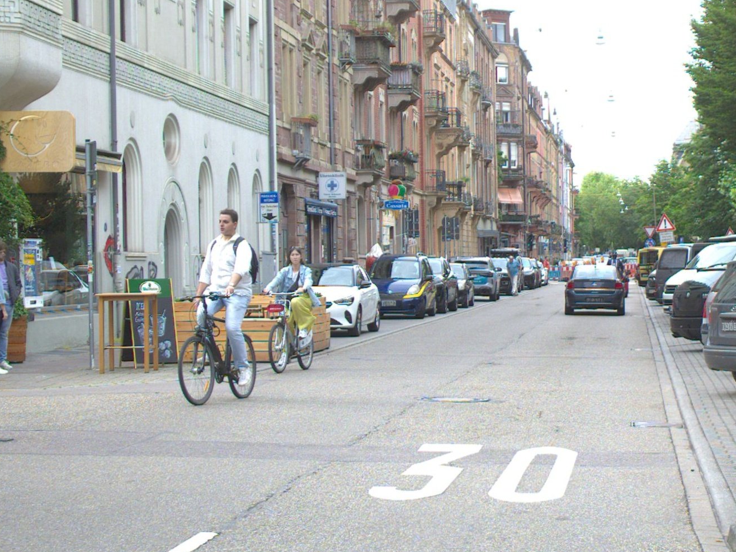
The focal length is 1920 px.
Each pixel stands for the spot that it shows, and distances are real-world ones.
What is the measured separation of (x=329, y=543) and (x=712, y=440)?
7.26m

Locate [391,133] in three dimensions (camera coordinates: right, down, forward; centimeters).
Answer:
(85, -513, 6986)

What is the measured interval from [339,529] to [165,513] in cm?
134

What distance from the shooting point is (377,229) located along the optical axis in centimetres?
6680

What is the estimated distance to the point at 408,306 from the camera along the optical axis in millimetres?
48954

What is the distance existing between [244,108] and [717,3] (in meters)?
13.7

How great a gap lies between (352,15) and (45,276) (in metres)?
33.1

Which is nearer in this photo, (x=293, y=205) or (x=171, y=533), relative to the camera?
(x=171, y=533)

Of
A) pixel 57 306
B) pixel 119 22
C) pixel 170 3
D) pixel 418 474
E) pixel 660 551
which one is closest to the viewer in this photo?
pixel 660 551

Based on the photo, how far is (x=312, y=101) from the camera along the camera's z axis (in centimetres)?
5303

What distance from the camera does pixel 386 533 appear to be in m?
10.9

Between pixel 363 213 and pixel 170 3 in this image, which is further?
pixel 363 213

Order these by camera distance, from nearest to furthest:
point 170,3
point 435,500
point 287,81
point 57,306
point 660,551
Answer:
point 660,551, point 435,500, point 57,306, point 170,3, point 287,81

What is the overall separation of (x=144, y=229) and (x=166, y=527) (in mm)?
25782

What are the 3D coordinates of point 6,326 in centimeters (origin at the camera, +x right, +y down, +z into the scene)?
(-485, 67, 2590)

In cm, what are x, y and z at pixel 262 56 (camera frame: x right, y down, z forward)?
(-258, -532, 4678)

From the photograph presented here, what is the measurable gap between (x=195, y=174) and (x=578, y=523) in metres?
29.0

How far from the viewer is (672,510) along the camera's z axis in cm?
1181

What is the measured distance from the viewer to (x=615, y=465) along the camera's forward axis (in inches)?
583

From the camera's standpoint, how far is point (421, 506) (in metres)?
11.9

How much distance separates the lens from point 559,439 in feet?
55.3

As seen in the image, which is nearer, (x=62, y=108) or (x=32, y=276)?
(x=32, y=276)

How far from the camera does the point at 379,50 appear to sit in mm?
64383
